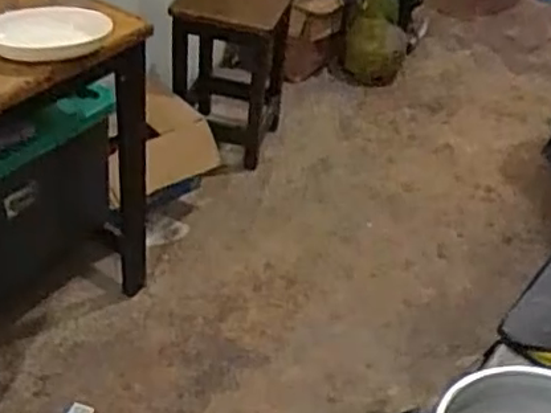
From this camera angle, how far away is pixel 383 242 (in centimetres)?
210.3

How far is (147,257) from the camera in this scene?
204.8cm

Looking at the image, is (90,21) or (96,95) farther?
(96,95)

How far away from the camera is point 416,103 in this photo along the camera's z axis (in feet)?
8.451

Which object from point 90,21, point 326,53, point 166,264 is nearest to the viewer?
point 90,21

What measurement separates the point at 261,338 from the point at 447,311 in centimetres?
47.8

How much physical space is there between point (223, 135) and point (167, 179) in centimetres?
31.0

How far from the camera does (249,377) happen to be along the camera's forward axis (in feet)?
5.742

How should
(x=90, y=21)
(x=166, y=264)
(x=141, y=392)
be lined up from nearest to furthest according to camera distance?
(x=90, y=21) → (x=141, y=392) → (x=166, y=264)

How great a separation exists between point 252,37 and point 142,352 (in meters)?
0.838

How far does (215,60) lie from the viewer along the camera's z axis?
2124 mm

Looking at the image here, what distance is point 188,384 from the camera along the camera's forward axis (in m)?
1.706

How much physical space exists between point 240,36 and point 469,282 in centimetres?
86.6

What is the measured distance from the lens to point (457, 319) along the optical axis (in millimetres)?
1902

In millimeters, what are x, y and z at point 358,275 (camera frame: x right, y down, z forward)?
(212, 179, 1980)

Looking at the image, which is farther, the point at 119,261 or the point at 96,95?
the point at 119,261

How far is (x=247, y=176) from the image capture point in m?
2.236

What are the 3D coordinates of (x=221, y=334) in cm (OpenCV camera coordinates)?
(-12.9, 30.6, 182.9)

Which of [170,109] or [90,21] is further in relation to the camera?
[170,109]

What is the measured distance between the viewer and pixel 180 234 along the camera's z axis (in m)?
2.046

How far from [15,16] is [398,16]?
1614mm

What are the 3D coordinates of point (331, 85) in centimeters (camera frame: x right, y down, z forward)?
(18.5, -39.7, 259.5)

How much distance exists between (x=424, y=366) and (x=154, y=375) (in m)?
0.625
